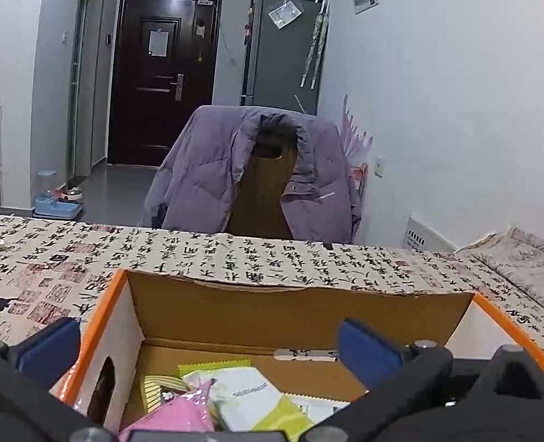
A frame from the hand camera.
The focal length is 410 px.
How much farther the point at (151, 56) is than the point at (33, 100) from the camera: 6.5 ft.
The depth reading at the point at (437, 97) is 4.7 ft.
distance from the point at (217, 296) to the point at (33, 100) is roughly 8.4 ft
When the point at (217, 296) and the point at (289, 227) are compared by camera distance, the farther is the point at (289, 227).
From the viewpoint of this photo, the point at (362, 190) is 6.9 ft away.
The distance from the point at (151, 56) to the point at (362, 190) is 10.7 ft.
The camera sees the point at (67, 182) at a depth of 10.5 ft.
